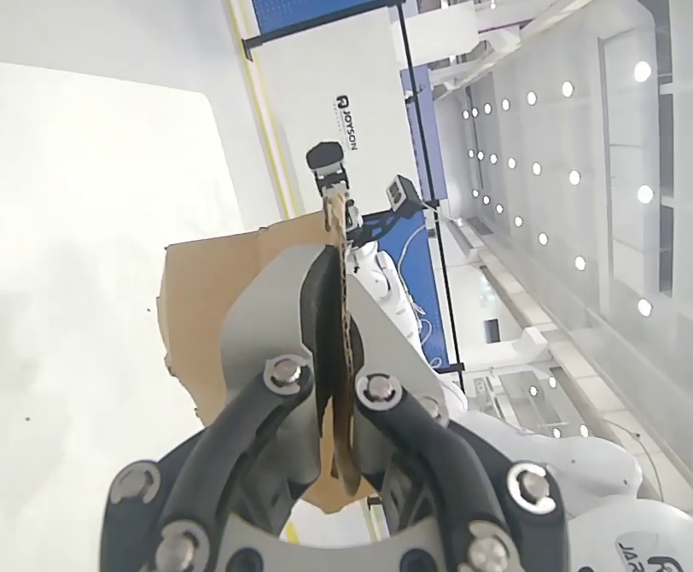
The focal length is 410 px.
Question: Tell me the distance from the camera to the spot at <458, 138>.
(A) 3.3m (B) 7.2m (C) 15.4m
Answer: B

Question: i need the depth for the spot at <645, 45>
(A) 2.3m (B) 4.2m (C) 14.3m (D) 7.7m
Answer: B

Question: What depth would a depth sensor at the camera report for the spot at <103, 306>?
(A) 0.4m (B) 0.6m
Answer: A

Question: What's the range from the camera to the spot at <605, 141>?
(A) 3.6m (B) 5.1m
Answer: B

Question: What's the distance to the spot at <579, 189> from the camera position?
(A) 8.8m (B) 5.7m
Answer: B

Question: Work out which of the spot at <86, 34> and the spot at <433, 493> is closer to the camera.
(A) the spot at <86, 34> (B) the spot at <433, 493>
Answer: B

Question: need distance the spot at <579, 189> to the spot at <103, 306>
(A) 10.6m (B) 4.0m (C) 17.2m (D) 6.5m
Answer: D

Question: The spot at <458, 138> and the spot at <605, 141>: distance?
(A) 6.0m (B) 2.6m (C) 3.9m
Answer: B

